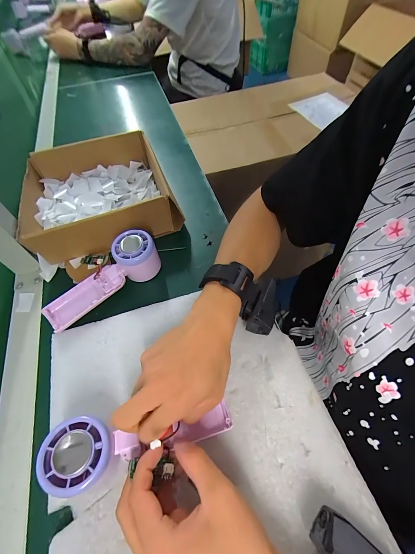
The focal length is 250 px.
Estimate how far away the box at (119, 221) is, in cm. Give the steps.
Endpoints: (17, 240), (176, 200)
True span ≈ 28.0 cm
Span in pixels = √((176 - 17)² + (240 - 200)²) = 164 px
Depth = focal length · true span / span in pixels = 250 · 28.0 / 164 = 42.7 cm
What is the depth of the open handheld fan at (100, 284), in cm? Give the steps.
Endpoints: (41, 312), (155, 245)
True span ≈ 18.4 cm
Span in pixels = √((155 - 41)² + (312 - 245)²) = 132 px
Depth = focal length · true span / span in pixels = 250 · 18.4 / 132 = 34.8 cm
